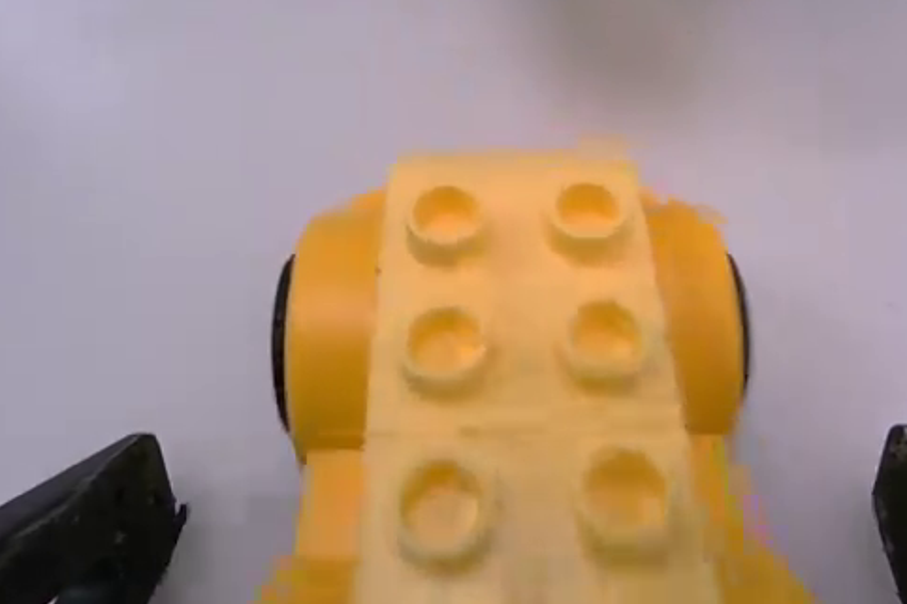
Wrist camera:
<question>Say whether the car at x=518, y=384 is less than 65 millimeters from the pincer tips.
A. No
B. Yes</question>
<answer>B. Yes</answer>
